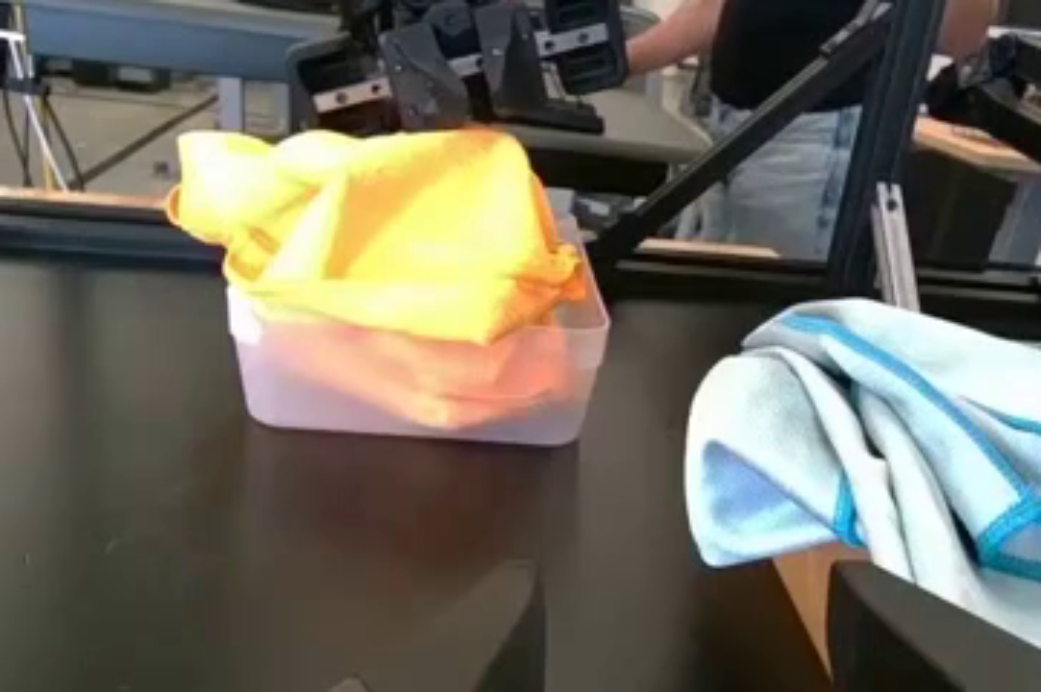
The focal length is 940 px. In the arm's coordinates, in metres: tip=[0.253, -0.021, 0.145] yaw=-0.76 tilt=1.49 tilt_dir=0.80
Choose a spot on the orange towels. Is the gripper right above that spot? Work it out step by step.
Orange towels: pixel (396, 226)
Where the gripper would land: below the picture
Offset right in the picture ≈ -0.107 m
Offset up in the picture ≈ 0.359 m
Picture right, in the arm's axes = (cos(yaw), sin(yaw)) = (cos(-0.76), sin(-0.76)) = (0.725, -0.689)
Picture up, in the arm's axes = (-sin(yaw), cos(yaw)) = (0.689, 0.725)
Move = offset right × picture right + offset up × picture up = -0.107 × (0.725, -0.689) + 0.359 × (0.689, 0.725) = (0.170, 0.334) m
Goal = tip + move = (0.253, -0.021) + (0.170, 0.334) = (0.423, 0.313) m
Distance to move = √(0.170² + 0.334²) = 0.375 m
Lined up (within 0.02 m)? 0.375 ≥ 0.02, so no
